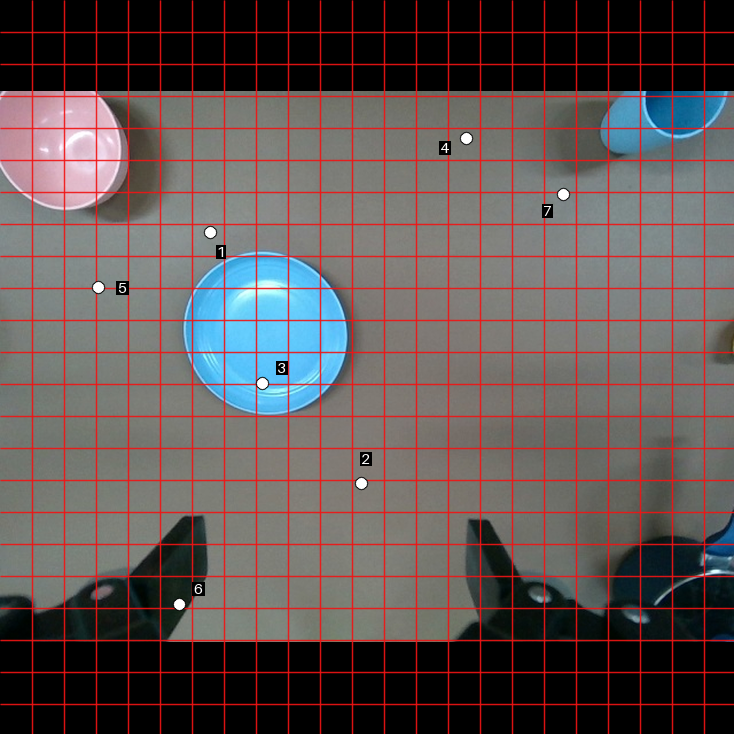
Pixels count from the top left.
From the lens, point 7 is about fifty-two centimetres away.
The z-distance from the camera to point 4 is fifty-one centimetres.
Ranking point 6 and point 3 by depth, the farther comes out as point 3.
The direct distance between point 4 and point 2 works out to forty-five centimetres.
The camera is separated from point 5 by fifty-five centimetres.
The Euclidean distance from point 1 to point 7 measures forty-two centimetres.
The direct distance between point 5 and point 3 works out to twenty-three centimetres.
